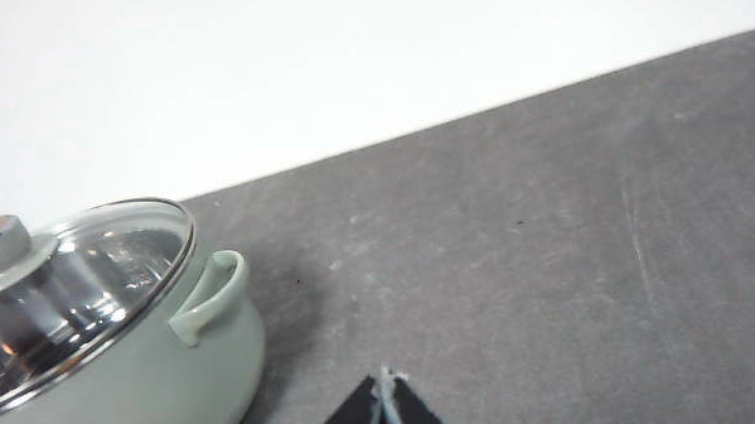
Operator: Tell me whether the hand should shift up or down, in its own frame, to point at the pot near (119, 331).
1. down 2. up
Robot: 1. down
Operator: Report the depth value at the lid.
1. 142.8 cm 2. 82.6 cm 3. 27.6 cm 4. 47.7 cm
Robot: 4. 47.7 cm
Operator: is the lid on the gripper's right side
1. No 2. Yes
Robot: 1. No
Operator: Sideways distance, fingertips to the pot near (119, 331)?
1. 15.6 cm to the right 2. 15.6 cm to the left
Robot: 2. 15.6 cm to the left
